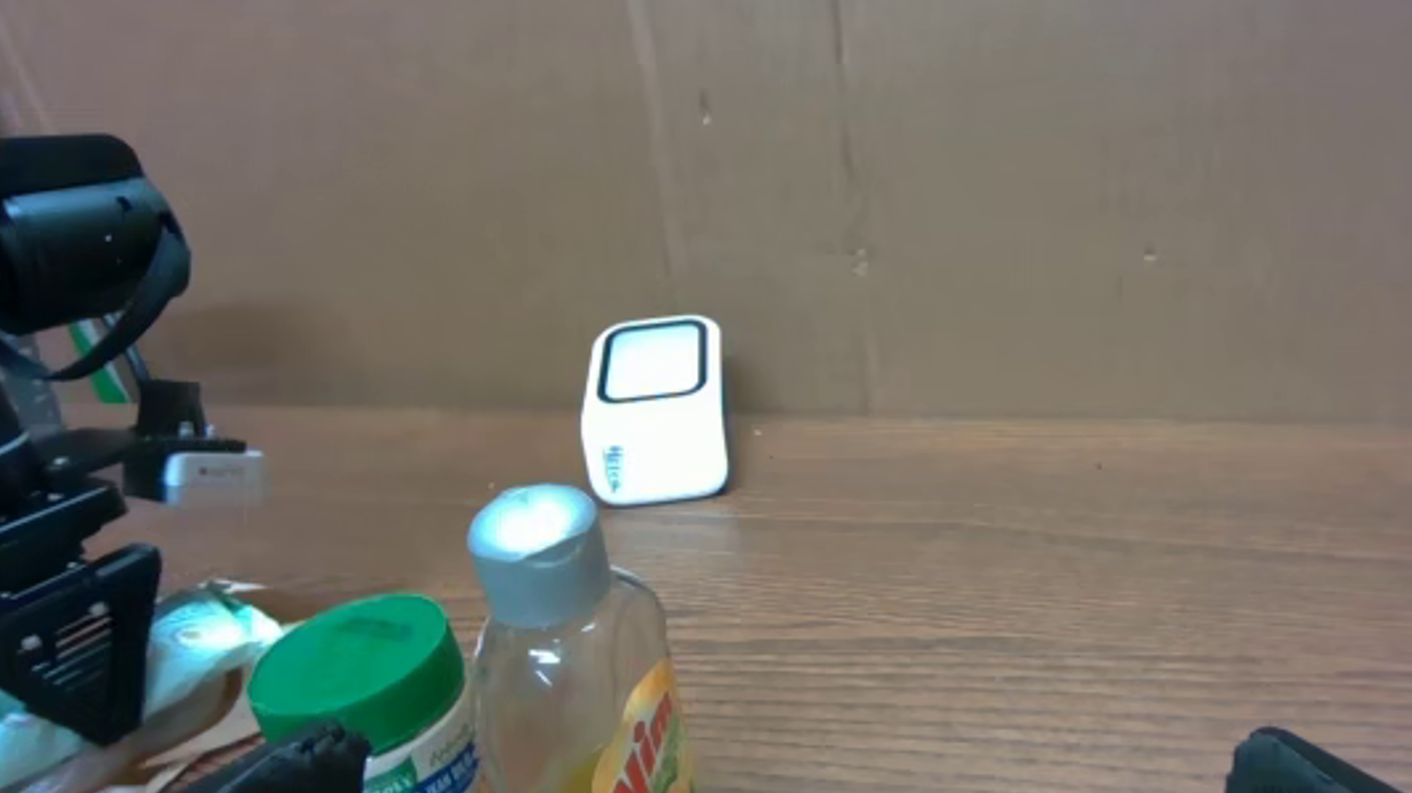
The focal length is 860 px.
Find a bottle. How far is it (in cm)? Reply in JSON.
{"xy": [574, 690], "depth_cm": 21.2}
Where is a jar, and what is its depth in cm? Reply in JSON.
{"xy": [362, 669], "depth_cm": 29.0}
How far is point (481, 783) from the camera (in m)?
0.321
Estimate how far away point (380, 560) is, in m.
0.527
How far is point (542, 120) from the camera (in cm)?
63.4
